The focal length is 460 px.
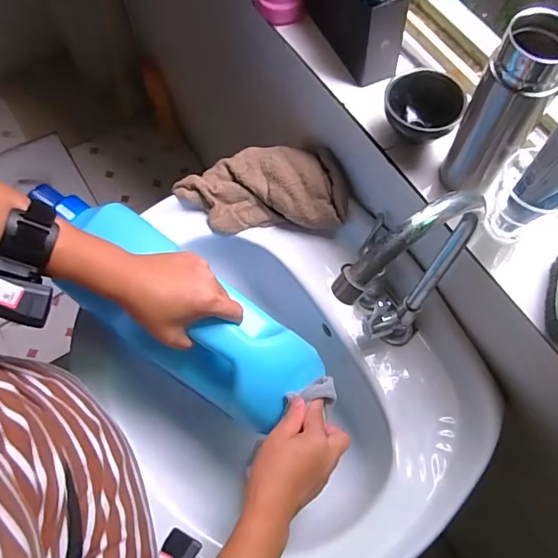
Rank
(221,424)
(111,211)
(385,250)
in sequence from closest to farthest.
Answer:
1. (385,250)
2. (111,211)
3. (221,424)

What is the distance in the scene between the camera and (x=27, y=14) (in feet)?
4.680

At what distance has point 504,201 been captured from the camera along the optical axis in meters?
0.469

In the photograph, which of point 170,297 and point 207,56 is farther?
point 207,56

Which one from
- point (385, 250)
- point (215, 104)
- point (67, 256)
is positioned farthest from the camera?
point (215, 104)

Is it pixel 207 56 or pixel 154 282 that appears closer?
pixel 154 282

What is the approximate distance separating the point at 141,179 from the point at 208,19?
503mm

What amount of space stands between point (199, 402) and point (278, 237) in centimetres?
26.2

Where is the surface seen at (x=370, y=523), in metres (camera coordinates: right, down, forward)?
(0.106, 0.283, 0.498)

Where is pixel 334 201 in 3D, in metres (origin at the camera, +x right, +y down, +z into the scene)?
(0.078, -0.102, 0.631)

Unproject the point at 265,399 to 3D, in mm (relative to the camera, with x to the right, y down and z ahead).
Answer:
(-14, 132, 488)

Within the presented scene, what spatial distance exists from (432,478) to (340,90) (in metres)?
0.481

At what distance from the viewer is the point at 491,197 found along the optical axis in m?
0.467

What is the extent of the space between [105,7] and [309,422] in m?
1.404

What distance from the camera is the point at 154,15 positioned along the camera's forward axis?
4.669 ft

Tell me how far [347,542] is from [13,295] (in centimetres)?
41.6

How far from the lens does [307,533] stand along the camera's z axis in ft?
1.679

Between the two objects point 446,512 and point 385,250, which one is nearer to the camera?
point 385,250

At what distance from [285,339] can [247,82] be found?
129.1 centimetres

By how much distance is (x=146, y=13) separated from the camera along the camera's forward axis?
1418 mm

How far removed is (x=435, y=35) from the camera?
1.989 feet

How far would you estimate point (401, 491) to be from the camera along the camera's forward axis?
1.698 ft

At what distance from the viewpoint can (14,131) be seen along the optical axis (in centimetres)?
156.1
